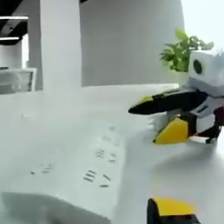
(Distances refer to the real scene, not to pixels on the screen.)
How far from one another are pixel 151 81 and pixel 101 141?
2669 mm

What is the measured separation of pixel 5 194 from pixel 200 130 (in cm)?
25.5

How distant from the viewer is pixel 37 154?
240 mm

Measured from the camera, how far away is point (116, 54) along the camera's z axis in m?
3.21

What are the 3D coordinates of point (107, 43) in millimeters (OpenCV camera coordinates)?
(-39, -1286, 3303)

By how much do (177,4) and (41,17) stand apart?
202.0cm

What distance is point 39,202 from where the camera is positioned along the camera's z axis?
4.50 inches

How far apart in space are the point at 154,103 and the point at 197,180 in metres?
0.15

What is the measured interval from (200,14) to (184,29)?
0.34 metres

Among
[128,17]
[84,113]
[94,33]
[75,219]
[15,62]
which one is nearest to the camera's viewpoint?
[75,219]

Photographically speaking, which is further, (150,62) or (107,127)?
(150,62)

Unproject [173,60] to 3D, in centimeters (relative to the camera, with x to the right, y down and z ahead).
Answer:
(37.6, -29.8, 102.6)

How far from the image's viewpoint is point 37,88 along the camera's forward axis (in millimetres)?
2762

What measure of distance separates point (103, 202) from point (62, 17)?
9.948ft

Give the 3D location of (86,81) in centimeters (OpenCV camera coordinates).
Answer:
(-54.3, -64.9, 394.2)

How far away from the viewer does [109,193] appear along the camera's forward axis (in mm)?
136

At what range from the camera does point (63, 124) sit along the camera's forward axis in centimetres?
38.2

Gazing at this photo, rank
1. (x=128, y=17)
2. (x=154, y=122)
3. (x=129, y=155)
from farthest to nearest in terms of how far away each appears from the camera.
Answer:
(x=128, y=17)
(x=154, y=122)
(x=129, y=155)

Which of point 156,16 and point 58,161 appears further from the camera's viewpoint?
point 156,16

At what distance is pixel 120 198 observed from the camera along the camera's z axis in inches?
6.46

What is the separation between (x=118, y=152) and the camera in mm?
218

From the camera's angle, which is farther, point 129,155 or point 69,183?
point 129,155

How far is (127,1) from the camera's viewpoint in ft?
9.09
